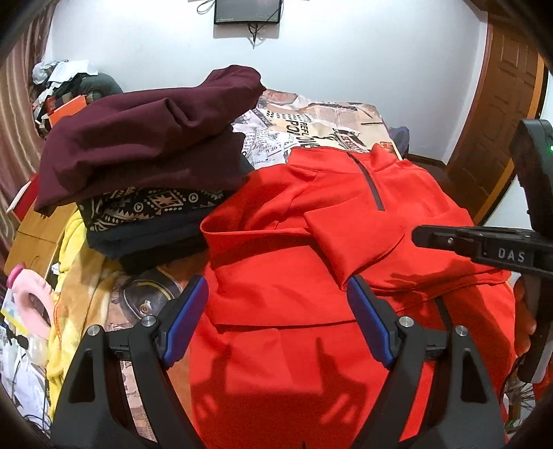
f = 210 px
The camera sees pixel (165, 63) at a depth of 96.0 cm.
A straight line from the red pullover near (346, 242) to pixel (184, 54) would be 149.3 cm long.
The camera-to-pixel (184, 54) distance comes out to 94.8 cm.
